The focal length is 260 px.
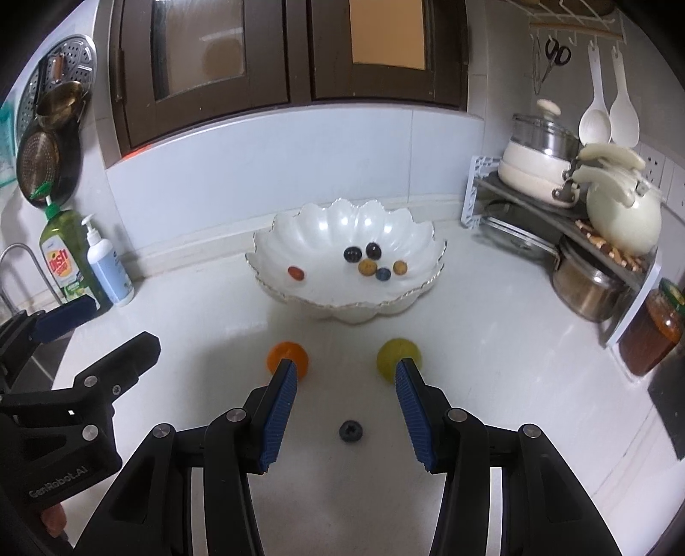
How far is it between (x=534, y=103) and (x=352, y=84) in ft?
1.482

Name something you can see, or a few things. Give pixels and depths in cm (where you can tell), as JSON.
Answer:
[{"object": "loose blueberry", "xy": [350, 430], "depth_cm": 22.4}, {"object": "orange", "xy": [287, 354]}, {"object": "green dish-soap bottle", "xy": [60, 260]}, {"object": "yellow-green fruit", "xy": [398, 352]}, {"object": "white pump bottle", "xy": [107, 267]}]

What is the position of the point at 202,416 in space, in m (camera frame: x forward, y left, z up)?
(0.239, 0.160, -0.136)

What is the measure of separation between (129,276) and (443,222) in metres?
0.716

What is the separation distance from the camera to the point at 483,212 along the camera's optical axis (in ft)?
1.630

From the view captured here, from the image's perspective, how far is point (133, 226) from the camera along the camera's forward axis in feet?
1.271

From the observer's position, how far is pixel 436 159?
47.7 centimetres

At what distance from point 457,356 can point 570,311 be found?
261 millimetres

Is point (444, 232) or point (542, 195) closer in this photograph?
point (542, 195)

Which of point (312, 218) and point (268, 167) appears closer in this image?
point (268, 167)

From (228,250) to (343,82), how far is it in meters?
0.403

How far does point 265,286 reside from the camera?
29.7cm

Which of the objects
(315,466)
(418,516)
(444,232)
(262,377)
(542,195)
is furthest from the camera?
(444,232)

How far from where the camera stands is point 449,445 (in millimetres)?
67

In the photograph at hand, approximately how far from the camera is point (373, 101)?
429mm

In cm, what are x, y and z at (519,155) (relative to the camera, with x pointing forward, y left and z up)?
(34.0, -30.1, 24.2)

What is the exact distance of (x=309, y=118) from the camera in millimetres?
372

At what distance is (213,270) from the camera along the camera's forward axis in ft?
1.475
